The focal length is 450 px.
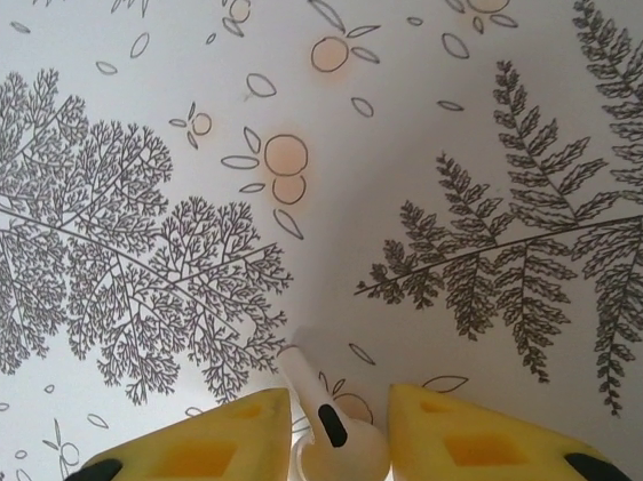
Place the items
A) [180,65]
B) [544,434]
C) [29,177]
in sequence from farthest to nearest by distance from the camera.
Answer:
[29,177] > [180,65] > [544,434]

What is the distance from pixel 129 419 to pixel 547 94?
5.00 inches

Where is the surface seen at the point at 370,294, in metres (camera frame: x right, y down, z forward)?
(0.010, 0.012, 0.096)

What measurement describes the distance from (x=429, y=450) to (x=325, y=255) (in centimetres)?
4.7

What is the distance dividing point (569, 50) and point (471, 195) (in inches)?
1.26

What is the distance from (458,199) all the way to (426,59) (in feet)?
0.097

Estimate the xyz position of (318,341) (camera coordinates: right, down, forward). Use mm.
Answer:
(-1, 23, 100)

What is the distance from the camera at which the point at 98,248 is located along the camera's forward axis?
124mm

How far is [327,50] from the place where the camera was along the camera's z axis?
3.88 inches

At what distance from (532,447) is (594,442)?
0.027m

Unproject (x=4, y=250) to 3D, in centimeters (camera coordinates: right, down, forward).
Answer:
(-9.7, 0.3, 13.8)

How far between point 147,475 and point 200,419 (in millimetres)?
16

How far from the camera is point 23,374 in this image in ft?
0.445

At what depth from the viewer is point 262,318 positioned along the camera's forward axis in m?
0.106

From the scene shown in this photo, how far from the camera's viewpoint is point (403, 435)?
0.078m

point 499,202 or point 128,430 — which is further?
point 128,430

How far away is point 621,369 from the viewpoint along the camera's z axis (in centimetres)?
7.9

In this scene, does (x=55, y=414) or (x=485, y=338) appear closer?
(x=485, y=338)

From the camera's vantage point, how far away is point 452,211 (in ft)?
0.293

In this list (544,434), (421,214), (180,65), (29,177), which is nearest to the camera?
(544,434)

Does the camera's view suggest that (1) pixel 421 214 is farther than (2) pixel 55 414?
No

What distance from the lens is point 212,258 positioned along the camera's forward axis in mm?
110

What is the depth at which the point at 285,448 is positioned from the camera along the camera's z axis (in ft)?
0.290
